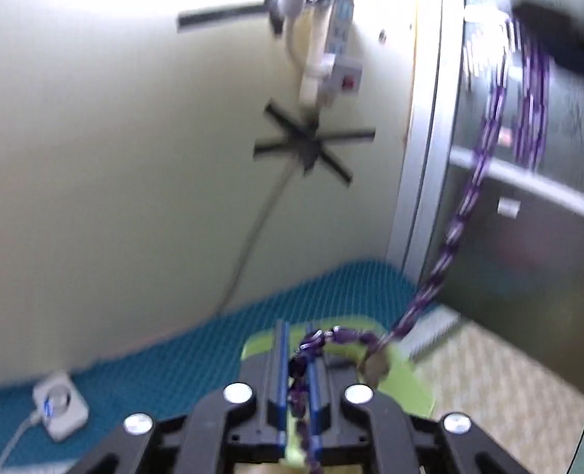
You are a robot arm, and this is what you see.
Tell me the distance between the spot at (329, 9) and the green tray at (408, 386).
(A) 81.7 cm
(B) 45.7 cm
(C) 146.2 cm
(B)
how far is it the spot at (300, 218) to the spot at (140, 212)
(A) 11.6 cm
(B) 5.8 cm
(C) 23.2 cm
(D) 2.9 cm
(C)
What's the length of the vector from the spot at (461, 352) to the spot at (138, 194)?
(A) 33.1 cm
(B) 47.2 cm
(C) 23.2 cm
(B)
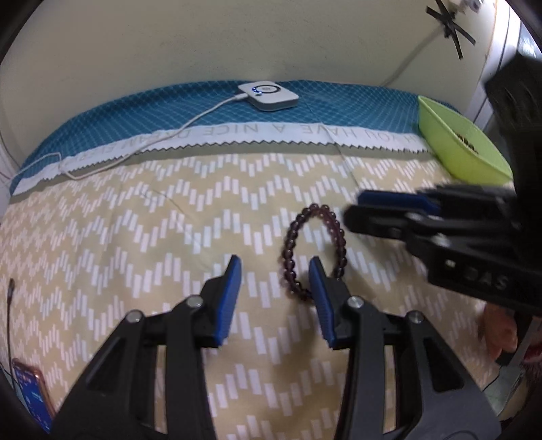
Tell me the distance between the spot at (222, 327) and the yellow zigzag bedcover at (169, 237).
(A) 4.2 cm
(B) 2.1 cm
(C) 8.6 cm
(C)
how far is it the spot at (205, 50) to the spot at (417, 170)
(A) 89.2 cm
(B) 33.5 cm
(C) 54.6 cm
(B)
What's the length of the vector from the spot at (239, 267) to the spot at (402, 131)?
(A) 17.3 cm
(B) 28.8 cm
(B)
